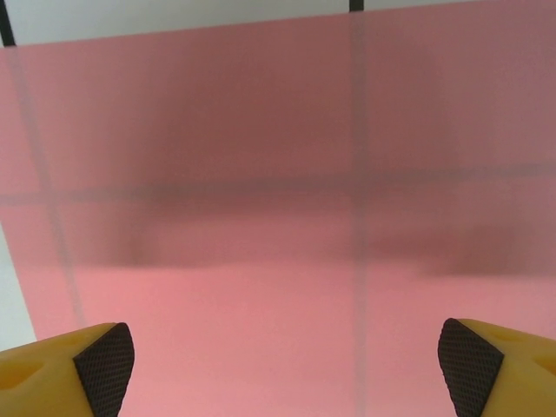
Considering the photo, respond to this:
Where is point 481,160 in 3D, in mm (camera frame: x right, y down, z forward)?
(61, -16, 102)

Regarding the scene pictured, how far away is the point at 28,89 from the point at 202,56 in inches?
2.15

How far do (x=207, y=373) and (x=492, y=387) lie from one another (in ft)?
0.31

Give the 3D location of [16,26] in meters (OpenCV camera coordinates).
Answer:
(-0.075, -0.054, 0.098)

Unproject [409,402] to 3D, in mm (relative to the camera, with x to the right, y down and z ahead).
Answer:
(49, 71, 128)

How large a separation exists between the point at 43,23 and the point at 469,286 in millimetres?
154

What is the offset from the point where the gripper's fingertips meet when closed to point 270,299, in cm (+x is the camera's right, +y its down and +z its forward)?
(-0.5, -0.4, 2.5)

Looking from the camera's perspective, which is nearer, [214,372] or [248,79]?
[248,79]

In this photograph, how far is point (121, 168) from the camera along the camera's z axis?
4.26 inches

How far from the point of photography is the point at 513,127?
0.10 m

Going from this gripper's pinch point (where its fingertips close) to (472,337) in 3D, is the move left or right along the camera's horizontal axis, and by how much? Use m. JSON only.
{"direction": "right", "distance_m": 0.042}

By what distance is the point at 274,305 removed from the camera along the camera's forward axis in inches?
4.68

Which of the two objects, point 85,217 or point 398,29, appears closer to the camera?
point 398,29

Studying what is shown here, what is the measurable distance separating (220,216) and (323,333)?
55 millimetres

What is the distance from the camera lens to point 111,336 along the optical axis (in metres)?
0.08

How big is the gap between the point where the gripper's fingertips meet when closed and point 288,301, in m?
0.03

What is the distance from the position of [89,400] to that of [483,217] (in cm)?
11.8

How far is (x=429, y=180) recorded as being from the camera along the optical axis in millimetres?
104

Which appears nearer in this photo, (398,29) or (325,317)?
(398,29)

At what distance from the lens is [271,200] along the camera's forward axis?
10.9cm

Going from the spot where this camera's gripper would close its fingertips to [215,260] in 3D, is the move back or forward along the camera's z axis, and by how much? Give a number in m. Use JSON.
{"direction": "forward", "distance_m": 0.022}

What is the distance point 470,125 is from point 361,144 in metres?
0.03

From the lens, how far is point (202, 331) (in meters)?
0.12

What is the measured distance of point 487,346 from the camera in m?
0.07

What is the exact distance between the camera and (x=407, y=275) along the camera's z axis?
0.372 ft
